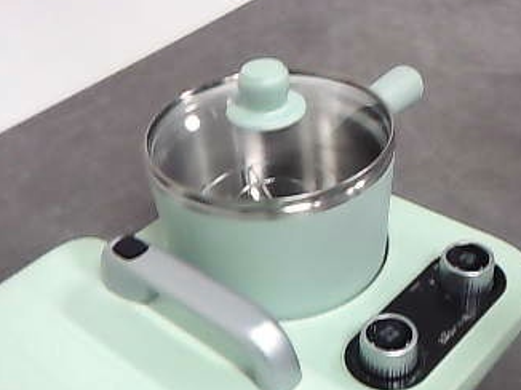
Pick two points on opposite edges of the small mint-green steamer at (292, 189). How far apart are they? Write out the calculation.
True size ≈ 14.5 cm
Edge pixels: (150, 178), (389, 198)
Size in pixels = √((389 - 150)² + (198 - 178)²) = 240 px
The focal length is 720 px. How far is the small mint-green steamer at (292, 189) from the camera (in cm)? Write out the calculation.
Distance = focal length × true size / size in pixels = 720 × 14.5 / 240 = 43.5 cm
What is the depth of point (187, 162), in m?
0.474
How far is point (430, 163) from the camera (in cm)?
66.9
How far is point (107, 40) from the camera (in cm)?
84.4
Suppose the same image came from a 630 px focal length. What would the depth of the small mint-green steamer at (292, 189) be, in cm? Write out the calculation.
Distance = focal length × true size / size in pixels = 630 × 14.5 / 240 = 38.1 cm
